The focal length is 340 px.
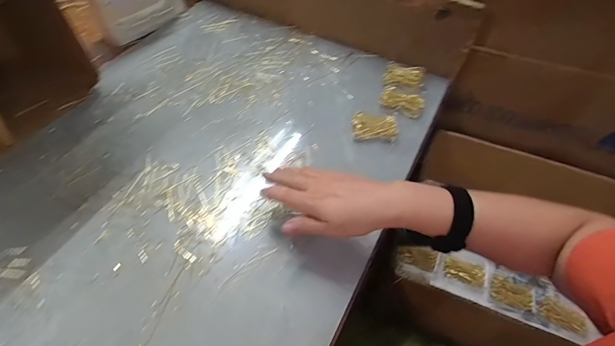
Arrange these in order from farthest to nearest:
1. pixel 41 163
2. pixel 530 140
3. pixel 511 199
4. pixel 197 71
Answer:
pixel 530 140
pixel 197 71
pixel 41 163
pixel 511 199

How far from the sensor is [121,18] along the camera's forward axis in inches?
28.24

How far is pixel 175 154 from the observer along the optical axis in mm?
532

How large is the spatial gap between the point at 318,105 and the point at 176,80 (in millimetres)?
274

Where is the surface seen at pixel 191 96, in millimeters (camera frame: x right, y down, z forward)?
(-212, -139, 616)

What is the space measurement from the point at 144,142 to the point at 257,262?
282 millimetres

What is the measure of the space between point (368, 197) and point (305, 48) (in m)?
0.457

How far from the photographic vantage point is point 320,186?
398 millimetres

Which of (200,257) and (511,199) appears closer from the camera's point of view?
(511,199)

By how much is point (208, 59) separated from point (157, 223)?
14.51 inches

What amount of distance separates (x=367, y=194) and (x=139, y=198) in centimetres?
32.1

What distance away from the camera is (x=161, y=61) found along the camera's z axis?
677mm

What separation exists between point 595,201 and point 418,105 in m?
0.408

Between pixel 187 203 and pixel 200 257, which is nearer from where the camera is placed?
pixel 200 257

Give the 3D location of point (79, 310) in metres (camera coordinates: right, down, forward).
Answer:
(-0.261, 0.157, 0.386)

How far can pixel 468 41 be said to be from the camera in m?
0.630

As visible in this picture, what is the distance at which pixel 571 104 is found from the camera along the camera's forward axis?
2.399 ft

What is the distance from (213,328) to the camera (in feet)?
1.239

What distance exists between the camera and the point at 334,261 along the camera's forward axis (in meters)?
0.439

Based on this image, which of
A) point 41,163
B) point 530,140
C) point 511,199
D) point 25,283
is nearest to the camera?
point 511,199

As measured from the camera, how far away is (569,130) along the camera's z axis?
0.679m

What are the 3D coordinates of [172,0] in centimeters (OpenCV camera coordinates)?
(-30.9, -39.6, 77.5)

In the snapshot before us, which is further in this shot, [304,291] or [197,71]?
[197,71]
